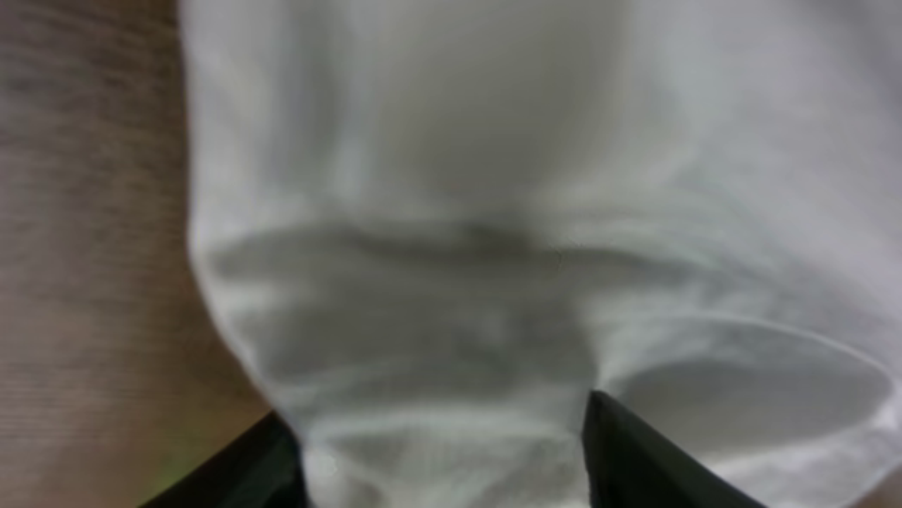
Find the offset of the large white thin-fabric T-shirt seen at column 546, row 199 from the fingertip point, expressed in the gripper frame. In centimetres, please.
1.6 to the right, 4.7 up, 0.1 forward
